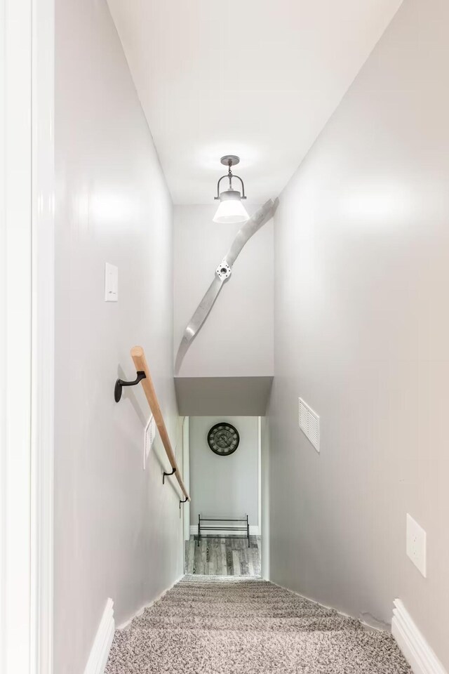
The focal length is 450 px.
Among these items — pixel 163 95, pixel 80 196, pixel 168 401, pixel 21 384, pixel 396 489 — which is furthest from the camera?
pixel 168 401

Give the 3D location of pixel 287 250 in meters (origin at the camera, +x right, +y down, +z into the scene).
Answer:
(0.44, -0.61, 3.16)

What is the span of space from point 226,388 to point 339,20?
2.97 m

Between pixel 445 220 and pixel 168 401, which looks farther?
pixel 168 401

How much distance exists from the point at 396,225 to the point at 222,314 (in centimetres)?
245

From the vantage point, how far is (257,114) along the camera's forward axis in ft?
6.82

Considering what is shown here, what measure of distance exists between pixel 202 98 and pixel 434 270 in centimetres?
132

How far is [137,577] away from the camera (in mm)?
1944

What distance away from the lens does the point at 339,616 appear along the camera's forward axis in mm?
1902

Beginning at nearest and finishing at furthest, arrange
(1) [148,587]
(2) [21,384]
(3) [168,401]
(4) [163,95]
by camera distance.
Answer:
(2) [21,384]
(4) [163,95]
(1) [148,587]
(3) [168,401]

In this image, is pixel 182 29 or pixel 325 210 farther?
pixel 325 210

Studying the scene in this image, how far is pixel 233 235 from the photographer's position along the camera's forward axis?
3.71m

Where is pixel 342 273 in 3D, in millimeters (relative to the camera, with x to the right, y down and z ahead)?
(507, -272, 1927)

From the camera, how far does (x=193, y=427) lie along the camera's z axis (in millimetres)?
6617

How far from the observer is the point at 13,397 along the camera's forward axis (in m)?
0.81

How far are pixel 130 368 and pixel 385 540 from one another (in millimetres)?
1086

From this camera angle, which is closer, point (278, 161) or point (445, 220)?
point (445, 220)

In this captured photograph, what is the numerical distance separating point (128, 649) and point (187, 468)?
501 cm

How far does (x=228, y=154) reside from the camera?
257cm

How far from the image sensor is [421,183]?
1.21 meters

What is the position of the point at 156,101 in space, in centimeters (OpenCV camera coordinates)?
(-30, -102, 195)

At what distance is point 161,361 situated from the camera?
2959 mm

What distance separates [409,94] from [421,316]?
0.63 m
